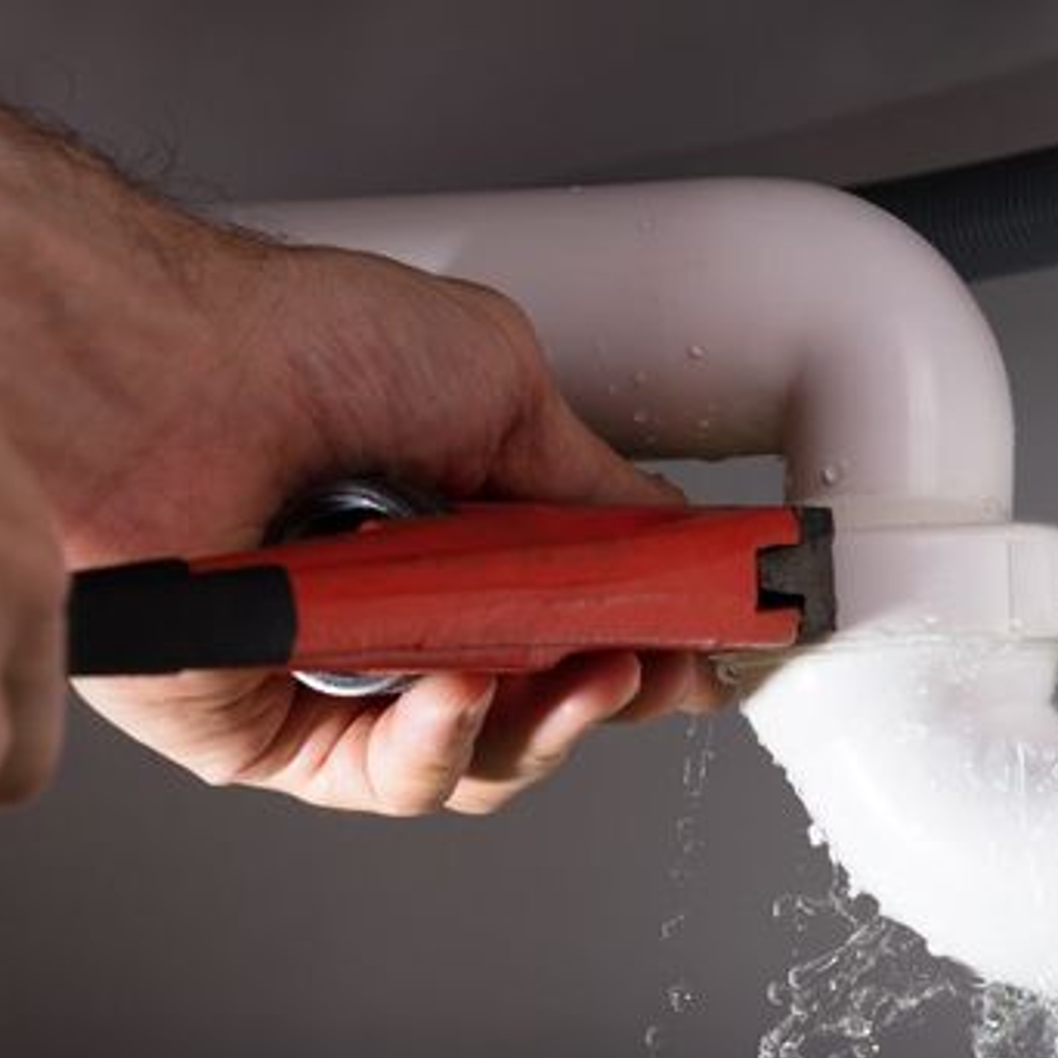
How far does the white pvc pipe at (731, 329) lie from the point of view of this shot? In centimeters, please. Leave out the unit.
71.7
